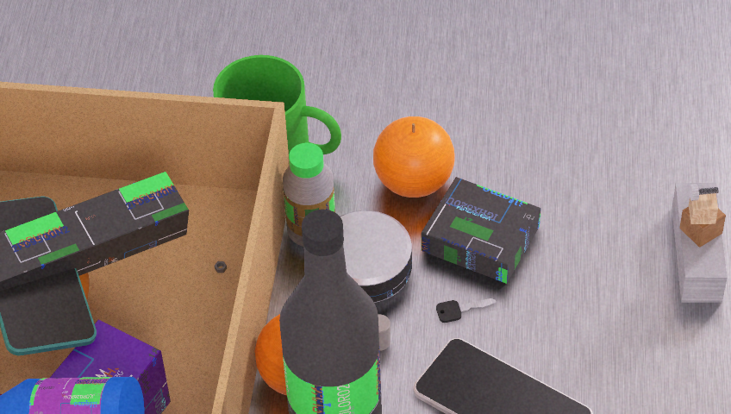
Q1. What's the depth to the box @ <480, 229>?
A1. 1.74 m.

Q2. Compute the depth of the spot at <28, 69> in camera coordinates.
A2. 1.92 m.

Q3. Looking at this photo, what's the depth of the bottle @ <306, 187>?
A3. 1.71 m.

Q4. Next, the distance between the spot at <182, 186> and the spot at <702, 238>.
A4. 0.48 m.

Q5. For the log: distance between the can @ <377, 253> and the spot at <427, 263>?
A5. 0.06 m.

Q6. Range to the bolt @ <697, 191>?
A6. 1.67 m.

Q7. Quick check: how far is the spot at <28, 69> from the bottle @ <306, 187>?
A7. 0.37 m.

